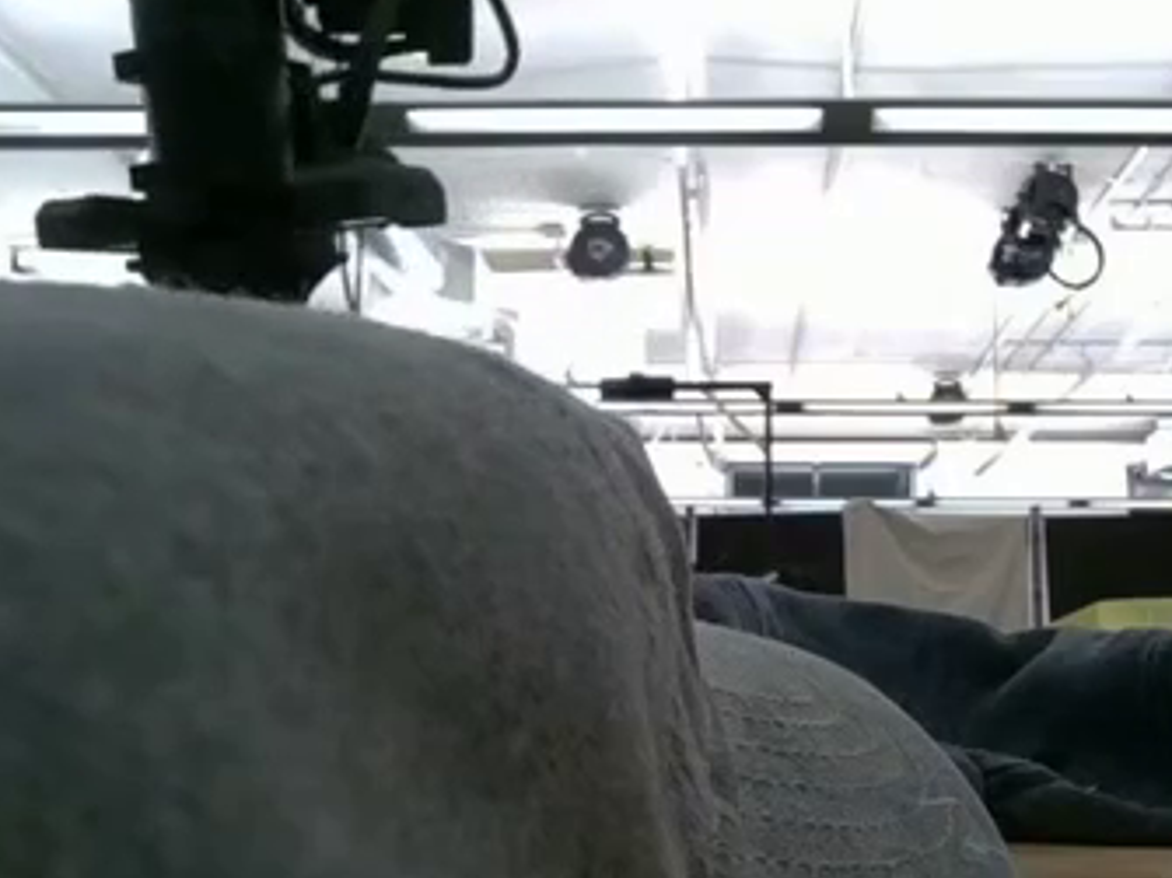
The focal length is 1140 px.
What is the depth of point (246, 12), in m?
0.439
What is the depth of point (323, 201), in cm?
41.1
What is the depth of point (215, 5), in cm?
43.2
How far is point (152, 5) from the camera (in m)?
0.432
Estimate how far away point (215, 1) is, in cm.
43.2
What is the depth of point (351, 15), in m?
0.458
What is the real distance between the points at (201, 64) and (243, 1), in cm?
3.0
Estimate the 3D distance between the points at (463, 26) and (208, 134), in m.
0.113
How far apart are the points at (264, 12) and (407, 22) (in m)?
0.055
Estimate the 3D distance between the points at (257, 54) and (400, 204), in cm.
9.0
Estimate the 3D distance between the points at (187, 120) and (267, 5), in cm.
5.6
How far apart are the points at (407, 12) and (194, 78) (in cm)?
8.7
